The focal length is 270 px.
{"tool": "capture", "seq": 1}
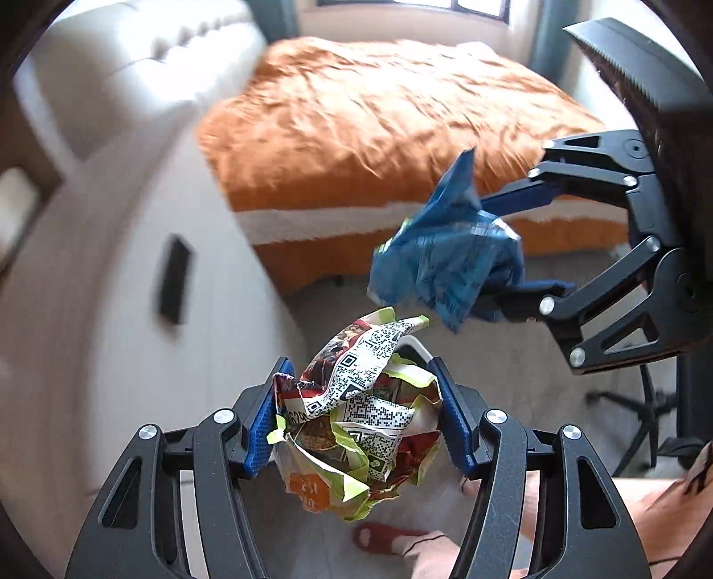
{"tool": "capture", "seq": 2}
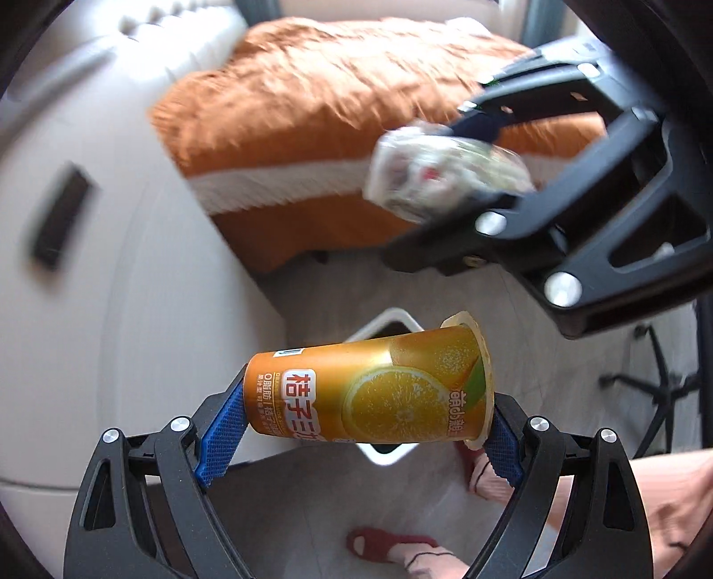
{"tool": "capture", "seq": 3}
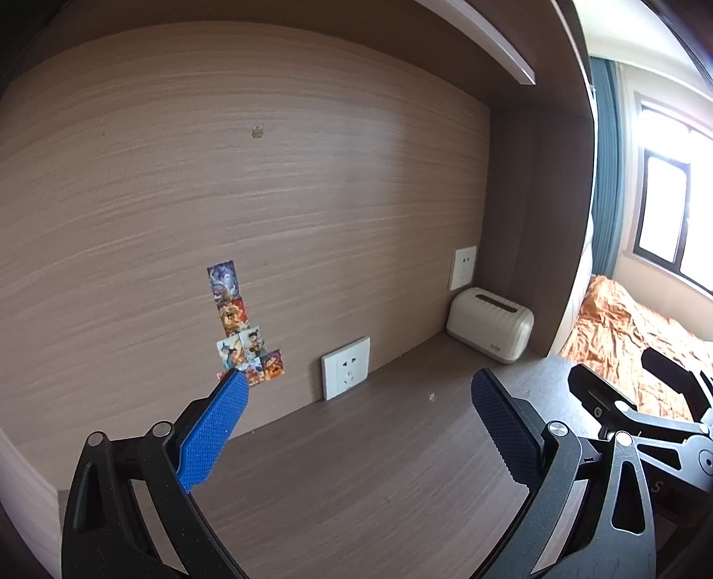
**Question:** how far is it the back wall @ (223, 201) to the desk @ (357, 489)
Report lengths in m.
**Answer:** 0.342 meters

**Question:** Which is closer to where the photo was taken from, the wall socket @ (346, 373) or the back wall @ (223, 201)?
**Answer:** the back wall

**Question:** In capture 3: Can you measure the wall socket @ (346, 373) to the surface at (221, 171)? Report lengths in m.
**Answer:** 0.320 meters

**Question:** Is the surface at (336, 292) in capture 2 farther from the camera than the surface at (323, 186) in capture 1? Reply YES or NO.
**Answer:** YES

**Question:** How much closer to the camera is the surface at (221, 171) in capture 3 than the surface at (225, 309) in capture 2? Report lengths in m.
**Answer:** 0.152 meters

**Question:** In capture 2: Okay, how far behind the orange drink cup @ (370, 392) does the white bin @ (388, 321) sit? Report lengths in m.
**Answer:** 0.391 meters

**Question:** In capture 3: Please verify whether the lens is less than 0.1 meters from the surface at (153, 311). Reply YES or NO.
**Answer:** NO

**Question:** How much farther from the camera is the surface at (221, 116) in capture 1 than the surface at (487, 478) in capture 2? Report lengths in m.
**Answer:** 0.102 meters

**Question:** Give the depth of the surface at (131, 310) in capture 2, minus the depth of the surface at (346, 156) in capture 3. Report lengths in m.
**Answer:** -0.117 meters

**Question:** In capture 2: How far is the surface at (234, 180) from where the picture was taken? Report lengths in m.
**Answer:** 0.436 meters

